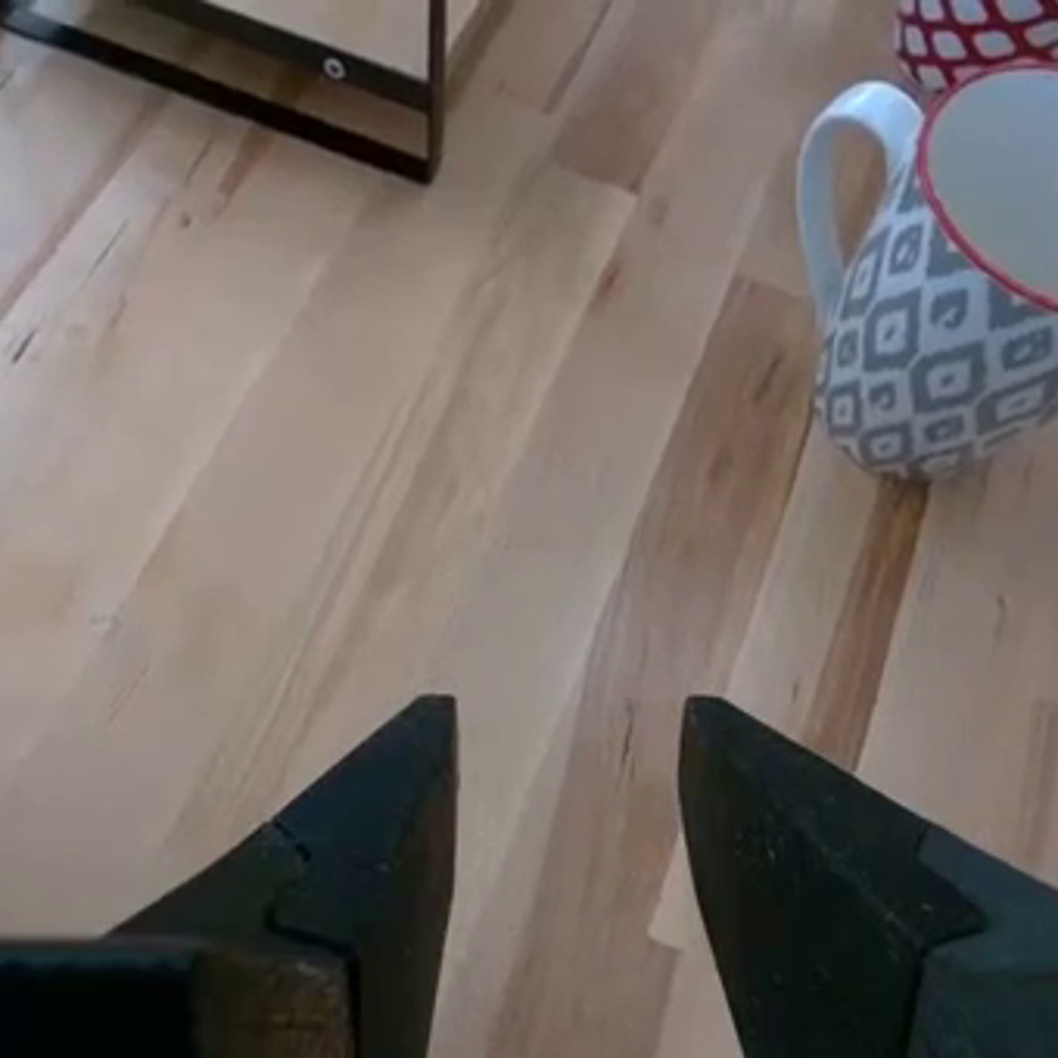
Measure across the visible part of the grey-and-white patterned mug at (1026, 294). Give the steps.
Real span ~ 9.6 cm
Edge pixels: (1007, 70), (1038, 423)
Span in the image = sqrt((1038 - 1007)**2 + (423 - 70)**2) = 354 px
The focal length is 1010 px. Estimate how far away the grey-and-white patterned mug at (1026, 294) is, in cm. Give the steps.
Depth = focal length * real span / span in the image = 1010 * 9.6 / 354 = 27.4 cm
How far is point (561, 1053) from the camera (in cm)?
26.4
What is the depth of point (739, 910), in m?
0.089
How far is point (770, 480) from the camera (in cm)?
33.6
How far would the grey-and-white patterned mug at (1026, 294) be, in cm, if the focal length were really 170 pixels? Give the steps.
Depth = focal length * real span / span in the image = 170 * 9.6 / 354 = 4.6 cm
